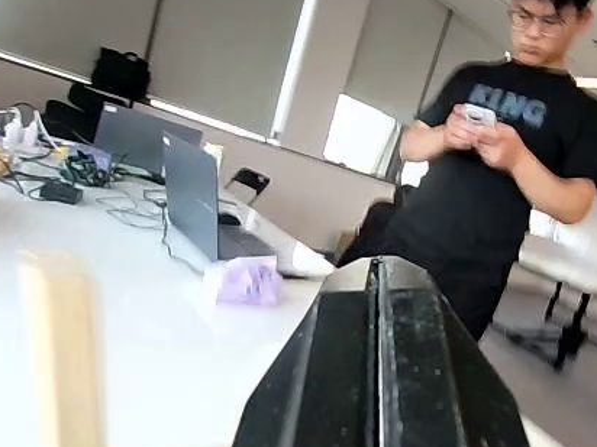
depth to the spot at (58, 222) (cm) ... 97.9
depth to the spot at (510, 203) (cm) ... 104.6
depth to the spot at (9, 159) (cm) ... 117.2
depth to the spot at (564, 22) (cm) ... 96.2
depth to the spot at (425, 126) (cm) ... 118.1
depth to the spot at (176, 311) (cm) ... 72.3
